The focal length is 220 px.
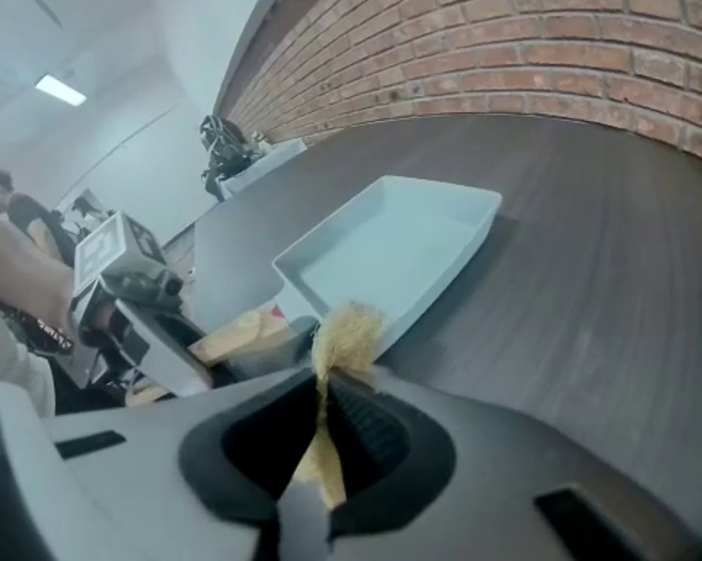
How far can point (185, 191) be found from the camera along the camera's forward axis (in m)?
2.813

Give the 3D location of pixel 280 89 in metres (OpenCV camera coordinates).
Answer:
(-0.387, -1.121, 0.974)

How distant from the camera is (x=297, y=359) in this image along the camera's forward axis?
0.196 metres

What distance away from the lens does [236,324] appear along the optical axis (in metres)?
0.164

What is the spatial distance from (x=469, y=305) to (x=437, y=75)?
666mm

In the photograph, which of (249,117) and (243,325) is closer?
(243,325)

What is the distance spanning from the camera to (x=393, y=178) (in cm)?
27.7

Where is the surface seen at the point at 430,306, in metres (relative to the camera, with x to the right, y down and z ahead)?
(0.067, 0.022, 0.183)

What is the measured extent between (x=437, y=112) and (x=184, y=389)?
81.7cm

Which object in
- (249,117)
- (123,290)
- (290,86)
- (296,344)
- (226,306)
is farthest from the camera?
(249,117)

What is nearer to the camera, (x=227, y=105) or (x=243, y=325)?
(x=243, y=325)

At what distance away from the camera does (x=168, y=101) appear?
2019 mm

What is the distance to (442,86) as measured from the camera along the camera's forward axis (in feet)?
1.554

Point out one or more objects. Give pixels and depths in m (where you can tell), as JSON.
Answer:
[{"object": "frayed yellow scrubber", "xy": [345, 330], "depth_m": 0.124}, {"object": "brick wall", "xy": [558, 25]}, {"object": "pale blue square pan", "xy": [399, 239], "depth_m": 0.247}]

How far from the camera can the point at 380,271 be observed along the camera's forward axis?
227 millimetres

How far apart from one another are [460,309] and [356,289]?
99 mm

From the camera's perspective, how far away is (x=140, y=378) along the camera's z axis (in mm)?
112

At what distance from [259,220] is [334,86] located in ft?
2.501
